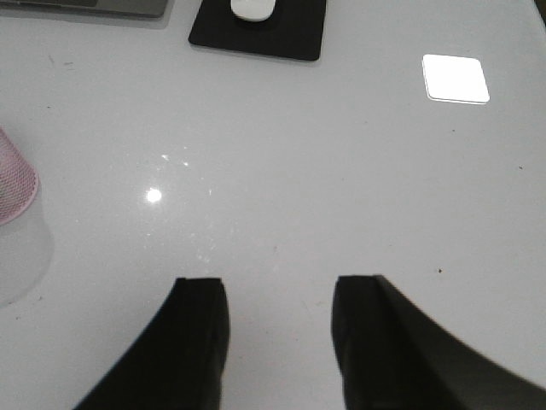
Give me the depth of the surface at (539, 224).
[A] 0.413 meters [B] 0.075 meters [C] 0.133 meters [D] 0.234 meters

A

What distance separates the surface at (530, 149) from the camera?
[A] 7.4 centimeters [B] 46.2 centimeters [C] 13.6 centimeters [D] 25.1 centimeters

B

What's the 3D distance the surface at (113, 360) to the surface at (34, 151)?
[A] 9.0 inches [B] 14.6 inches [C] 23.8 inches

A

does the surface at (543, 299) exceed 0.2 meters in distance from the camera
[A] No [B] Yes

B

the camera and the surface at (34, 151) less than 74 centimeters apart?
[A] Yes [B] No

A

